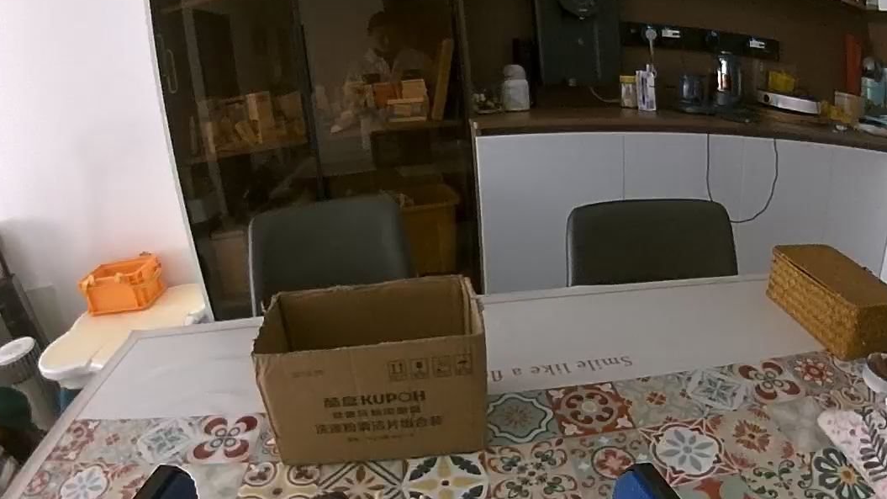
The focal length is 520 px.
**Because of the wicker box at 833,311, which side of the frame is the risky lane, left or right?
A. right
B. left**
A

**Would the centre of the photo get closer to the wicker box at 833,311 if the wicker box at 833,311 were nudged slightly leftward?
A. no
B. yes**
B

